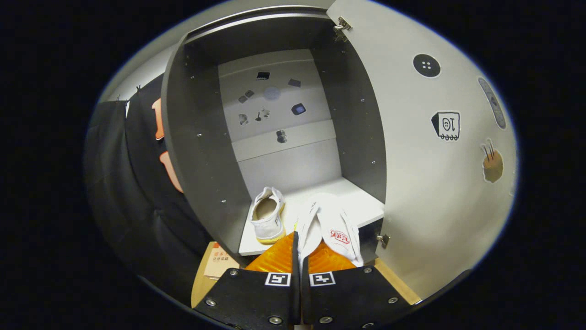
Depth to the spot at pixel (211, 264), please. 400 millimeters.
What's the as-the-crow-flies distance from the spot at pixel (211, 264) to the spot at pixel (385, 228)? 615 millimeters.
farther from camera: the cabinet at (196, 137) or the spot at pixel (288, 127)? The spot at pixel (288, 127).
